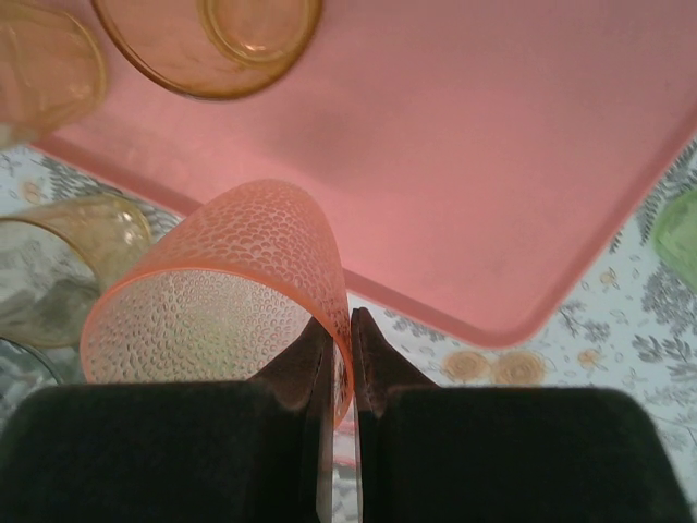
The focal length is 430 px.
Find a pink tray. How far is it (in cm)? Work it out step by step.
Pixel: (475, 142)
Edge pixels: (92, 173), (661, 173)
Size in pixels = 661 - 92 = 569 px
Actual size ≈ 34.3 cm
Distance = focal length × actual size / size in pixels = 430 × 34.3 / 569 = 25.9 cm
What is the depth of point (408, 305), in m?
0.298
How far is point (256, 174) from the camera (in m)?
0.262
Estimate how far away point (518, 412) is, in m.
0.033
